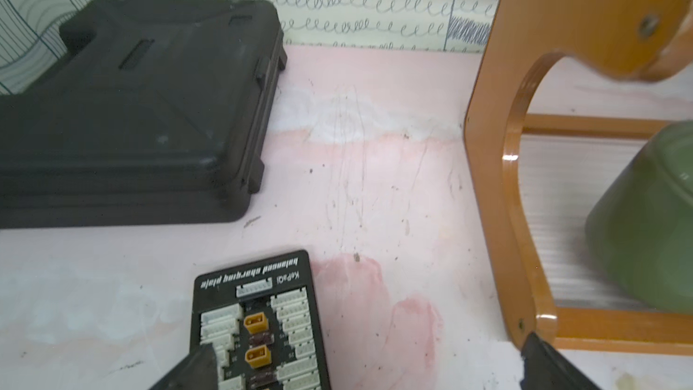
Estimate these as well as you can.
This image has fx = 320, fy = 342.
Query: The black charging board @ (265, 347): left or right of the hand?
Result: Left, that's it.
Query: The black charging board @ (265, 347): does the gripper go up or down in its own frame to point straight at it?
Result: You'd move down.
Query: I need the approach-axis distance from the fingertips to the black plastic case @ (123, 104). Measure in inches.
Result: 5.9 in more.
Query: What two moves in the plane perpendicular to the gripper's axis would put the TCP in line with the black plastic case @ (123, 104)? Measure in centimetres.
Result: You'd move 16.6 cm left and 3.6 cm up.
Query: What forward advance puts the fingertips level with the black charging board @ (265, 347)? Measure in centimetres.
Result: That'd be 4.5 cm.
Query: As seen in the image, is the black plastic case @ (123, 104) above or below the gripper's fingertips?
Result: In the image, the black plastic case @ (123, 104) is above the gripper's fingertips.
